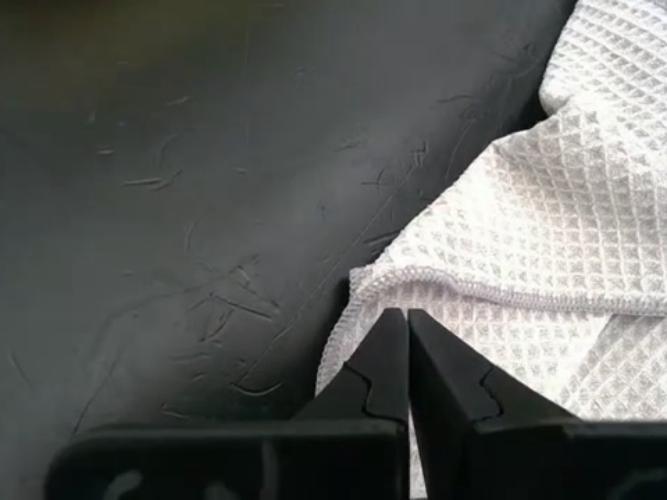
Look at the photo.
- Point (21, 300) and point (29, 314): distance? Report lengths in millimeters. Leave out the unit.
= 5
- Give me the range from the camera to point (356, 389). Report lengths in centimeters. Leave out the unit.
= 6.7
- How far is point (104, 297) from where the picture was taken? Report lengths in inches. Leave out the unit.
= 5.7
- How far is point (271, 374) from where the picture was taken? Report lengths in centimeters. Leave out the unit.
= 15.0
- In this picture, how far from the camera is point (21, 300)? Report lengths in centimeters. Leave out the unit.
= 13.8
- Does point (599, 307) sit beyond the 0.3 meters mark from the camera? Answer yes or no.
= No.
